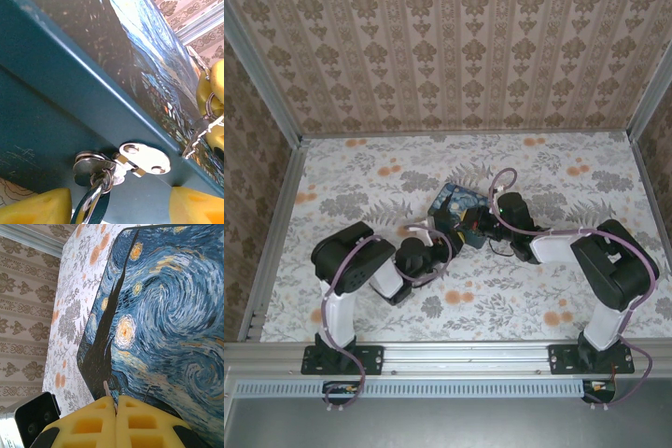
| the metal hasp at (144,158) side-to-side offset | 0.008 metres right |
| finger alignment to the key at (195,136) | 0.027 metres right; 0.031 metres up |
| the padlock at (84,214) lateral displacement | 0.013 metres left |
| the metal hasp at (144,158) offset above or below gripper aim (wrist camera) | 0.028 metres up |
